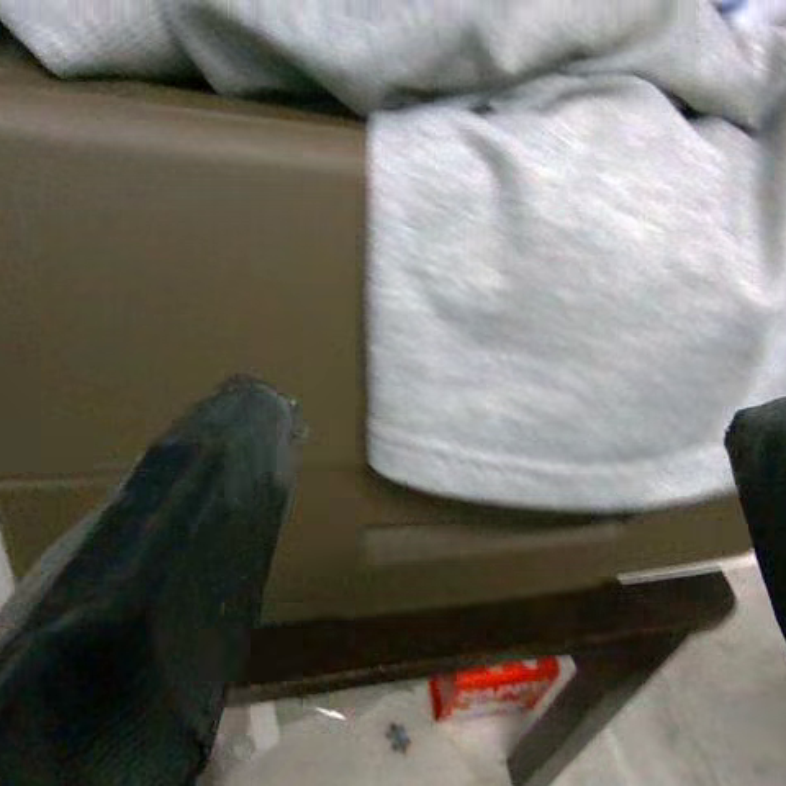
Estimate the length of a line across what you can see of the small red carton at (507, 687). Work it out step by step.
Actual size ≈ 14.8 cm
Opposite edges: (433, 700), (556, 680)
Size in the image = √((556 - 433)² + (700 - 680)²) = 125 px
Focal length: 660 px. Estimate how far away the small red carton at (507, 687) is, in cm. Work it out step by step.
Depth = focal length × actual size / size in the image = 660 × 14.8 / 125 = 78.1 cm
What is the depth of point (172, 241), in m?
0.19
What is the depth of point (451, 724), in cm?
79.8
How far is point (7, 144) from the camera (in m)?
0.17
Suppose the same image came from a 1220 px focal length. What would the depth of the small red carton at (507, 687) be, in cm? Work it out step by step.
Depth = focal length × actual size / size in the image = 1220 × 14.8 / 125 = 144.4 cm
